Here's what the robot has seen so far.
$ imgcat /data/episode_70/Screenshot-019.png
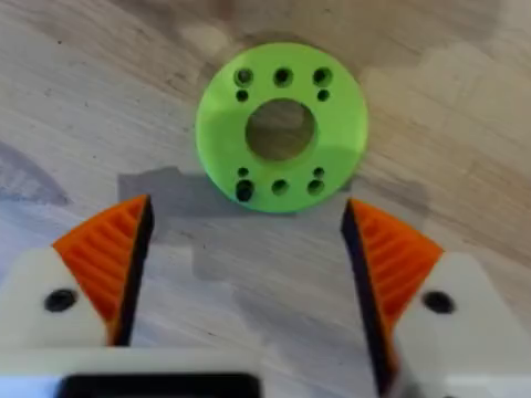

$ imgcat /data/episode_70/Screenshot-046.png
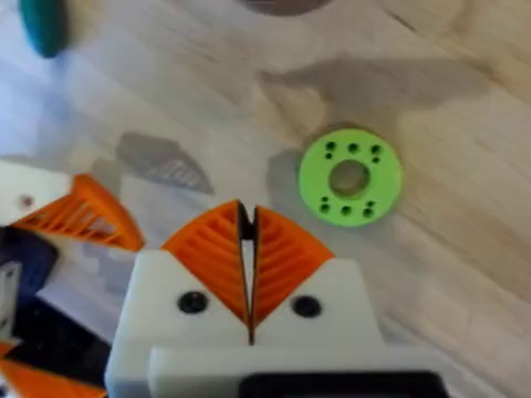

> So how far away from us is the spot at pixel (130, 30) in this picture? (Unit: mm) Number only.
364
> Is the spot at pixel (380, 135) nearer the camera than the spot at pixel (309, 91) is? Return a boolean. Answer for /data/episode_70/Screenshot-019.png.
false
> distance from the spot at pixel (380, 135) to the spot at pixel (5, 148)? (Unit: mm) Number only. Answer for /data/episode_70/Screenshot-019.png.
213
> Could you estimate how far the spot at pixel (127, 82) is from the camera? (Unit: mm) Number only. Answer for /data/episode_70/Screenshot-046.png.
377
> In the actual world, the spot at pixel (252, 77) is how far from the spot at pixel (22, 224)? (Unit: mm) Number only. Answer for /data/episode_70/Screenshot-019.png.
166
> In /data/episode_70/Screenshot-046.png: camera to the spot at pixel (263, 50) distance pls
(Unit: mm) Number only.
358
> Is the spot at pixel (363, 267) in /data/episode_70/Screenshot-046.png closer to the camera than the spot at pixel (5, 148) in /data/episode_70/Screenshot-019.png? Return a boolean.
false
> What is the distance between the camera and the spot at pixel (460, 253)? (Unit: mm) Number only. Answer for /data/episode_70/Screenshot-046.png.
392
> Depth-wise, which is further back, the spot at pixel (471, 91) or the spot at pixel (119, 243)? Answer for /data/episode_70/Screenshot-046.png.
spot at pixel (471, 91)
